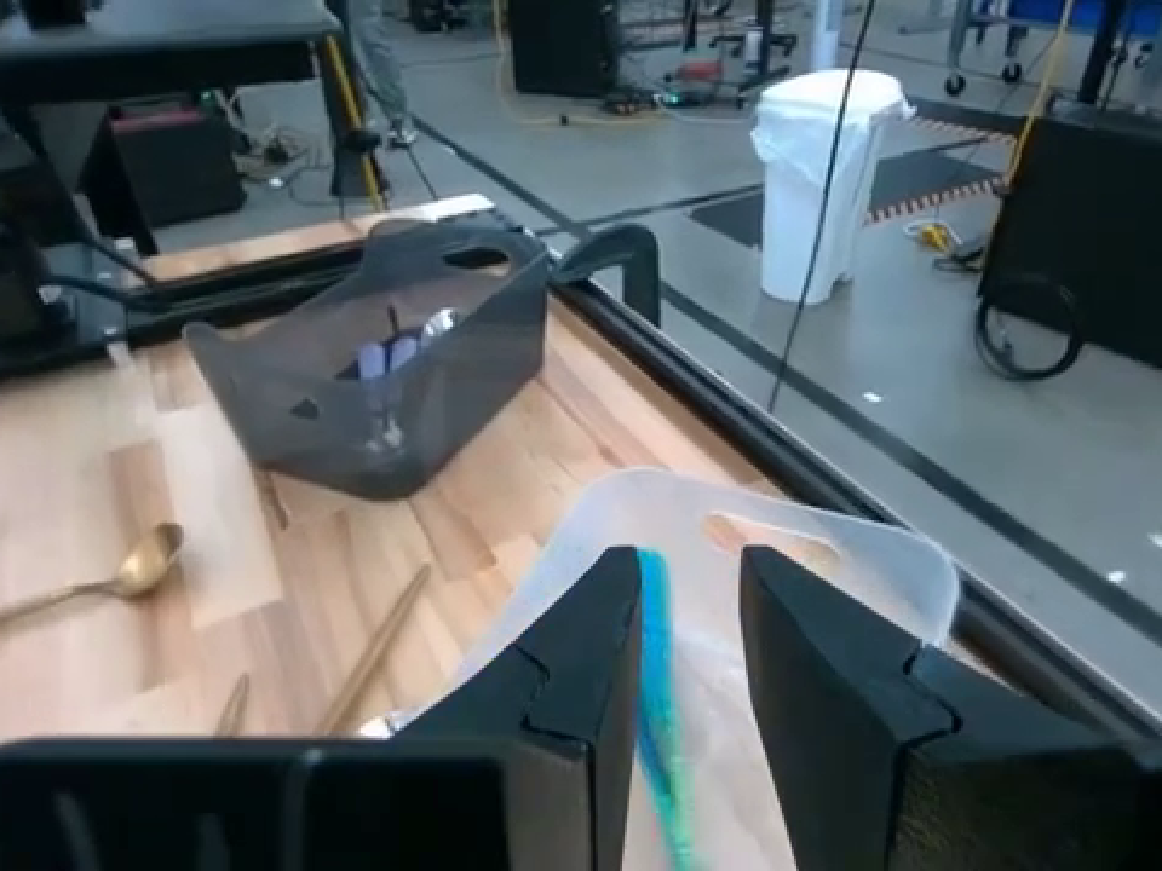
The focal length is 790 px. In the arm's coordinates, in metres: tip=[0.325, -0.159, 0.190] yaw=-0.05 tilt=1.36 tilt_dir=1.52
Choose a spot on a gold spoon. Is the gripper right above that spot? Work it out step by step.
Gold spoon: at (151, 557)
Spot straight below the gripper: below the image
Offset right in the image ≈ -0.243 m
Offset up in the image ≈ 0.204 m
Image right, in the arm's axes = (cos(yaw), sin(yaw)) = (cos(-0.05), sin(-0.05)) = (0.999, -0.050)
Image up, in the arm's axes = (-sin(yaw), cos(yaw)) = (0.050, 0.999)
Move = offset right × image right + offset up × image up = -0.243 × (0.999, -0.050) + 0.204 × (0.050, 0.999) = (-0.233, 0.216) m
Target = tip + move = (0.325, -0.159) + (-0.233, 0.216) = (0.092, 0.057) m
Length of the move = √((-0.233)² + 0.216²) = 0.318 m
Lined up (within 0.02 m)? 0.318 ≥ 0.02, so no
